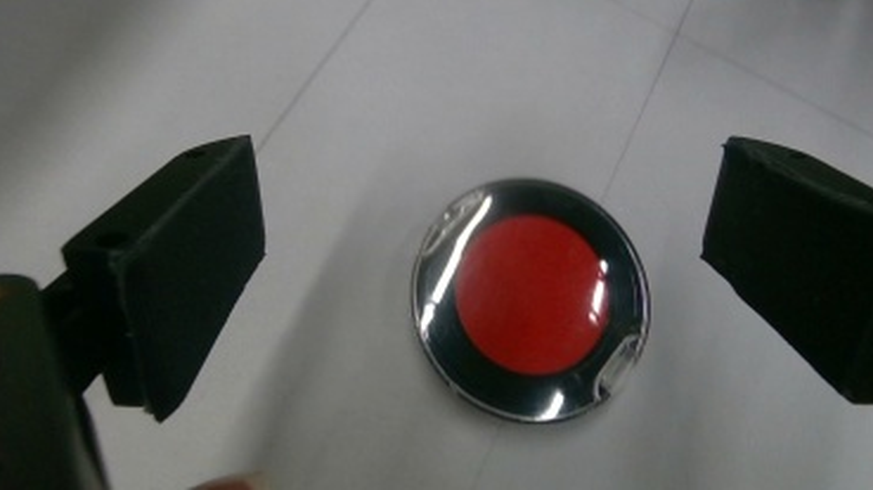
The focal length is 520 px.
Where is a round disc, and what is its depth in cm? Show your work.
Location: (531, 299)
Edge pixels: (529, 181), (529, 420)
Span in the image = 420 - 181 = 239 px
True span ≈ 6.1 cm
Depth = focal length * true span / span in the image = 520 * 6.1 / 239 = 13.3 cm
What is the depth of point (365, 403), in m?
0.127
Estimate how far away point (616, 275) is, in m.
0.136
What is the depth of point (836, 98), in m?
0.176
